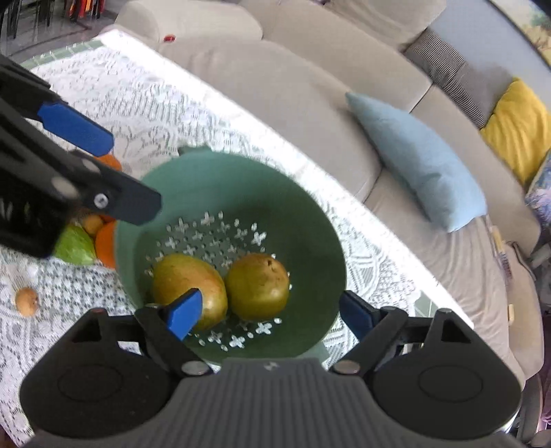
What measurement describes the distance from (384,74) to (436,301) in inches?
36.87

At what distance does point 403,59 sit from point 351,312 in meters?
1.198

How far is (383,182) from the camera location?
1.908 ft

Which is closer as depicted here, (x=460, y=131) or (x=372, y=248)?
(x=372, y=248)

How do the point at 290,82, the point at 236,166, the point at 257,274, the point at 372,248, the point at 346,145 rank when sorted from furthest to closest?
the point at 290,82 > the point at 346,145 > the point at 372,248 > the point at 236,166 > the point at 257,274

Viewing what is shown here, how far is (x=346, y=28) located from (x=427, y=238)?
0.969m

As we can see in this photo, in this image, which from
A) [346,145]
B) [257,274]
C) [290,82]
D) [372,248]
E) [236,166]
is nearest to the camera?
[257,274]

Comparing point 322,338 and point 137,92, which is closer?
point 322,338

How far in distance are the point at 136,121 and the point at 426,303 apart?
0.575 metres

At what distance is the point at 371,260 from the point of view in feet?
1.260

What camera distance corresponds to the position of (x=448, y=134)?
33.76 inches

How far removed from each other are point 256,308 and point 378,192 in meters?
0.454

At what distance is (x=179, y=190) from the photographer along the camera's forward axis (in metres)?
0.246

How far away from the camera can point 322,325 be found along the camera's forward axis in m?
0.194

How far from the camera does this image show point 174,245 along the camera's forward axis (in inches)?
10.27

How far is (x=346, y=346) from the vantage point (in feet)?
0.916

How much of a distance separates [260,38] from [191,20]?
1.363 feet

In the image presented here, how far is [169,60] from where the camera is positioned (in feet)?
1.665

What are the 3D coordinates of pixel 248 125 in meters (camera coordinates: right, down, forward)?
(-0.041, -0.194, 0.442)

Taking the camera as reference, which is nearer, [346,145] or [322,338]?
[322,338]

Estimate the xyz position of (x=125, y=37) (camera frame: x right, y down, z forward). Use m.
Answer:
(-0.413, -0.549, 0.482)

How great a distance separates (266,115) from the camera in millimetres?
495

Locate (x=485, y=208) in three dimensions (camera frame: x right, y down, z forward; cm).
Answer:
(70.0, -7.8, 62.6)
